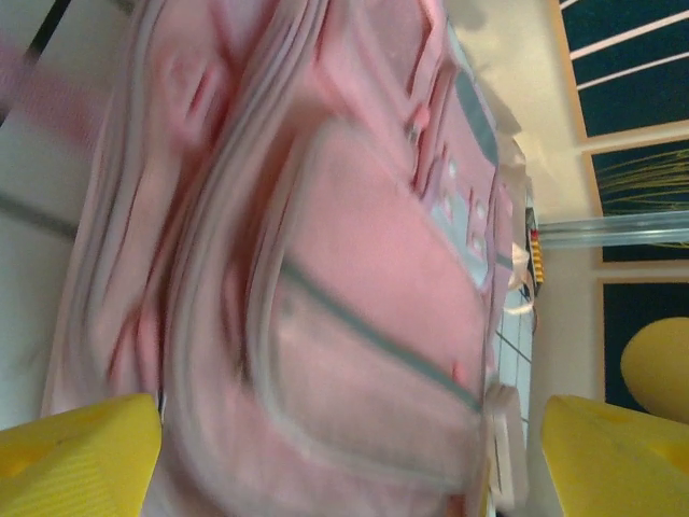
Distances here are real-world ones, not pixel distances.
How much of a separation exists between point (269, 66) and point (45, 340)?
0.451 feet

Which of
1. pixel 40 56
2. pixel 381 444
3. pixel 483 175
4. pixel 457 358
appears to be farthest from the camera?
pixel 483 175

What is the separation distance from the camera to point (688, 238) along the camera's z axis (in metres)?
0.749

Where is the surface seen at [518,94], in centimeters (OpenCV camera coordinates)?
(23.8, -22.6, 57.3)

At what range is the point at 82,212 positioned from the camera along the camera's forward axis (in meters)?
0.163

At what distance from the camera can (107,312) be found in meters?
0.129

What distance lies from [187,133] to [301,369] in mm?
97

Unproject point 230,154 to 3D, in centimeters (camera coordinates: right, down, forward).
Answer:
(-4.2, -4.0, 15.8)

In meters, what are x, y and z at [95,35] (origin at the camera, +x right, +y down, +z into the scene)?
(-0.099, -0.091, 0.170)

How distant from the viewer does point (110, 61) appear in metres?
0.174

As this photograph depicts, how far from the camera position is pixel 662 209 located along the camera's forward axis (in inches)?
29.70

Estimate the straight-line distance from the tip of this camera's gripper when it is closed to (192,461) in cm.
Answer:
6.6

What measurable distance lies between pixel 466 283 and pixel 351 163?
15.4cm

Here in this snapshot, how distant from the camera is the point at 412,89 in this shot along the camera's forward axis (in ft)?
0.925

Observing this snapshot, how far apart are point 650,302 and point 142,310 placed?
0.876 metres

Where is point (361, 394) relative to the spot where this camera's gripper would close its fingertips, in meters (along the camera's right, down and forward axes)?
(0.007, 0.025, 0.096)

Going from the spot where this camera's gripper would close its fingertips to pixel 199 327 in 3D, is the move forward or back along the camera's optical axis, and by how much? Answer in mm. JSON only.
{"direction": "forward", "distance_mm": 42}

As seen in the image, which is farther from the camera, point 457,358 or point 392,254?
point 457,358

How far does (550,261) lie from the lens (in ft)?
2.856

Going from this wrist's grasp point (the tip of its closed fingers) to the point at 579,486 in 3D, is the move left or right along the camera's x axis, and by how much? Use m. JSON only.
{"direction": "right", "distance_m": 0.044}

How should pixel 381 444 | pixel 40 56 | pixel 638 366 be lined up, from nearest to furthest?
pixel 40 56 → pixel 381 444 → pixel 638 366

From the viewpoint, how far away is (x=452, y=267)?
0.965 feet

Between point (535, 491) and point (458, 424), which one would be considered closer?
point (458, 424)

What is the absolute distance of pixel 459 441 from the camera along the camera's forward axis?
0.258m

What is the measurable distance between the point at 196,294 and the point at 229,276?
0.016 meters

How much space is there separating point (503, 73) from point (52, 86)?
53.2 cm

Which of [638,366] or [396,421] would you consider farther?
[638,366]
